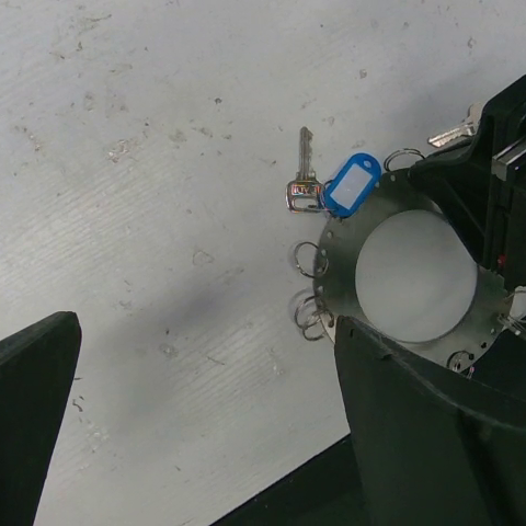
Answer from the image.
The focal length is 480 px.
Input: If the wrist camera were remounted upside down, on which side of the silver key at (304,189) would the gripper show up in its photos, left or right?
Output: right
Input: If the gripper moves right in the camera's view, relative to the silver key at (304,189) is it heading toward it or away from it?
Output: toward it
